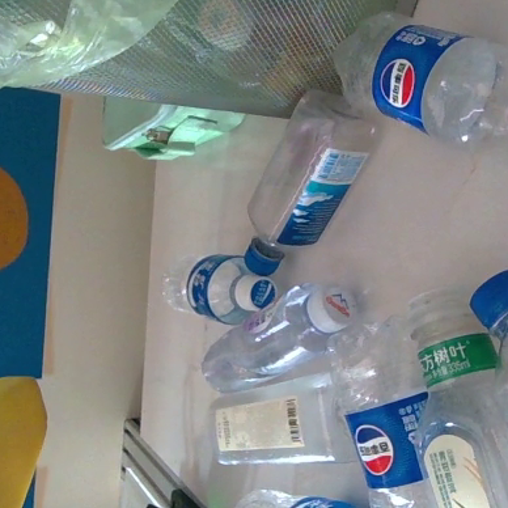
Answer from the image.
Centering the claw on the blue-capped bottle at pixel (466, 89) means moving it 8.3 cm to the right and 1.6 cm up.
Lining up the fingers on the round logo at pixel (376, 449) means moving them 4.4 cm to the right and 16.6 cm down.
